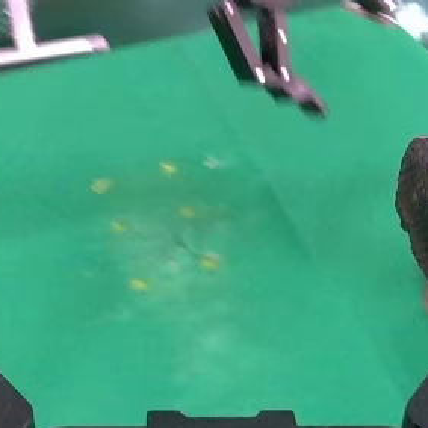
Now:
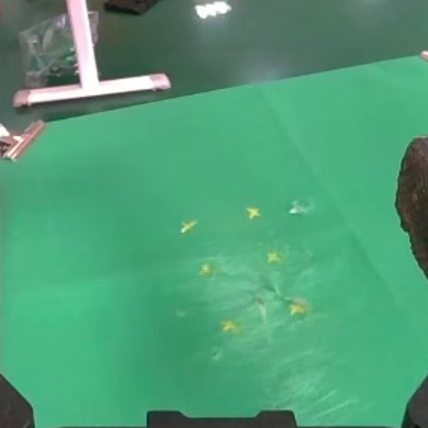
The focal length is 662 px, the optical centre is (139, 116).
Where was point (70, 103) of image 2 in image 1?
[6, 68]
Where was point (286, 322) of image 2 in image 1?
[197, 277]
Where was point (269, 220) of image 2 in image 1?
[185, 175]
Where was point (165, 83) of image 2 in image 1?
[103, 45]
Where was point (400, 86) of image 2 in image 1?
[323, 38]
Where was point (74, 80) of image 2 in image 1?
[10, 44]
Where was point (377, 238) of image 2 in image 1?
[293, 189]
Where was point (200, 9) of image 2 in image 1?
out of view
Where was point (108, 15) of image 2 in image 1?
out of view
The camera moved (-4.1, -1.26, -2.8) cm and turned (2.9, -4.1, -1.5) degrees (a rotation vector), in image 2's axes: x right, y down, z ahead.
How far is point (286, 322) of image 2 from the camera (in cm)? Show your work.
Same point in image 1: (197, 277)
Lens distortion: small
With the camera's turn undone = (197, 277) rotated by (-2.9, 4.1, 1.5) degrees = (241, 317)
Disparity in x = 241 - 286 = -45 px
Pixels from centre = 241 - 139 = 102 px
Depth = (focal length * move right - pixels from centre * move ahead) / disparity = (662 * (-4.1) - 102 * (-2.8)) / (-45) = (-2714.2 - (-285.6)) / (-45) = -2428.6 / (-45) = 54.0 cm
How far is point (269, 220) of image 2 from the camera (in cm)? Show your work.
Same point in image 1: (185, 175)
Lens distortion: small
With the camera's turn undone = (185, 175) rotated by (-2.9, 4.1, 1.5) degrees = (231, 211)
Disparity in x = 231 - 269 = -38 px
Pixels from centre = 231 - 139 = 92 px
Depth = (focal length * move right - pixels from centre * move ahead) / disparity = (662 * (-4.1) - 92 * (-2.8)) / (-38) = (-2714.2 - (-257.6)) / (-38) = -2456.6 / (-38) = 64.6 cm
